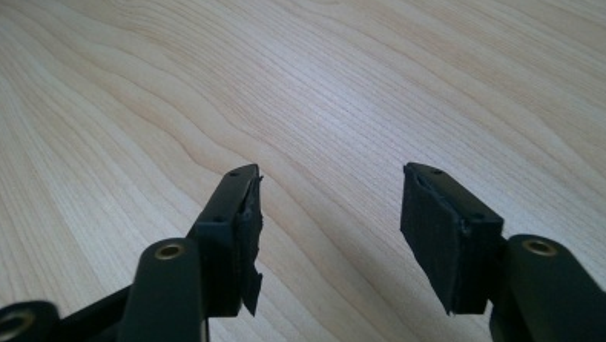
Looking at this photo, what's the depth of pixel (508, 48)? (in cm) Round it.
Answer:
18 cm
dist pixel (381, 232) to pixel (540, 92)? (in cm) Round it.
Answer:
11 cm
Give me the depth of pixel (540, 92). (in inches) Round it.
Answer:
6 in
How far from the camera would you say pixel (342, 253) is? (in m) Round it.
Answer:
0.15 m
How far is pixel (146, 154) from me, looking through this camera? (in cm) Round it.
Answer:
18 cm
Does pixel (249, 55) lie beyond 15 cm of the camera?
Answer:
yep
